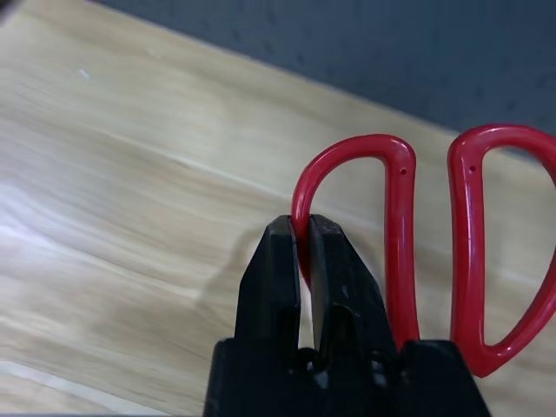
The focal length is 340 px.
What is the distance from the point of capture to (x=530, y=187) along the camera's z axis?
0.252 metres

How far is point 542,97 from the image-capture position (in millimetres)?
208

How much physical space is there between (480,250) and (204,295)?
0.139 m

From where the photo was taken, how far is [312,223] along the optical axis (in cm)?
12.1

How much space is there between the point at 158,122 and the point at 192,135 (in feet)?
0.080

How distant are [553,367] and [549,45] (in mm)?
185

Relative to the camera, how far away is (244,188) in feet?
0.723

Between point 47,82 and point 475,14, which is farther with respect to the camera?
point 47,82

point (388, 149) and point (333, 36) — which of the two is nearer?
point (388, 149)

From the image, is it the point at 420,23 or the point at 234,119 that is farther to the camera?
the point at 234,119

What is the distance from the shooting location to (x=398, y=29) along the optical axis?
0.197 m

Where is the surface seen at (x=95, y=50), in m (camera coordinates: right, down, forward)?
(-0.129, -0.114, 0.244)

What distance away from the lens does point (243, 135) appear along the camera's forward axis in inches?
9.24

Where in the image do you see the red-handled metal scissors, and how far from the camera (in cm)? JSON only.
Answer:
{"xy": [400, 217], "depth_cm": 11.8}

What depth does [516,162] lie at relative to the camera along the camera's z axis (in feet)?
0.848

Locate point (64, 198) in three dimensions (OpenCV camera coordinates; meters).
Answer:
(-0.127, -0.007, 0.204)

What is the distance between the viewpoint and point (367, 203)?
0.229 m

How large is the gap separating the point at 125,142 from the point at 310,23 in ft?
0.457
